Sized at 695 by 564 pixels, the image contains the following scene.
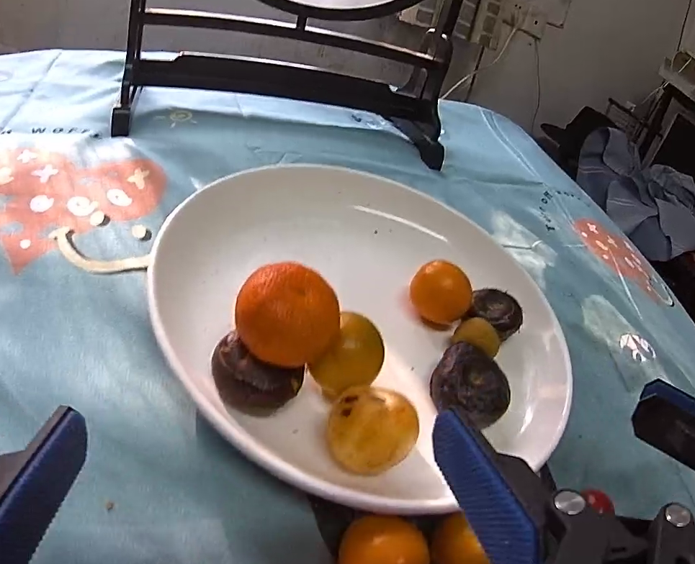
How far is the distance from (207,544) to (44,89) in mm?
497

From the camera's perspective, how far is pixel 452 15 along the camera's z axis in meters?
0.443

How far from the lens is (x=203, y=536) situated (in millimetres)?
149

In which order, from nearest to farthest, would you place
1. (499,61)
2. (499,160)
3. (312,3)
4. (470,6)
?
1. (312,3)
2. (499,160)
3. (470,6)
4. (499,61)

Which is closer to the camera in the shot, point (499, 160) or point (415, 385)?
point (415, 385)

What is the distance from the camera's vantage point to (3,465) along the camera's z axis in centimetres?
6.5

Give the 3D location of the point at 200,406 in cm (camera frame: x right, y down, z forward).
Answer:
(-5.5, 4.8, 15.8)

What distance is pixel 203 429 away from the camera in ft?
0.598

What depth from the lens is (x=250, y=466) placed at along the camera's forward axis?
0.585 ft

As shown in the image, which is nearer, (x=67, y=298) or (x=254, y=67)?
(x=67, y=298)

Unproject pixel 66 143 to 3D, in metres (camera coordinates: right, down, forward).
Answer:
(-0.229, -0.119, 0.302)

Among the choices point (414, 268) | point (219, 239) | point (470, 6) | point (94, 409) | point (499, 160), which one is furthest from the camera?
point (470, 6)

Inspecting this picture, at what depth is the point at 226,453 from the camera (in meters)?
0.179

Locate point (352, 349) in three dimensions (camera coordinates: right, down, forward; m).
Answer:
(0.003, 0.030, 0.199)

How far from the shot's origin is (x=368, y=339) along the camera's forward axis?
0.674ft

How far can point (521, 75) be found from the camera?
1.197m

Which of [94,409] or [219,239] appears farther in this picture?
[219,239]

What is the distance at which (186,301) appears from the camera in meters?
0.216

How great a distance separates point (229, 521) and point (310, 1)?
0.458 m

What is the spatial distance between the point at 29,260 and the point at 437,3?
93.6cm

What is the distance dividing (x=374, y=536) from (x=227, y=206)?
0.693 feet

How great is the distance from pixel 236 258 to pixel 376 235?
0.378 feet

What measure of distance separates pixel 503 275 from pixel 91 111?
41.2 centimetres
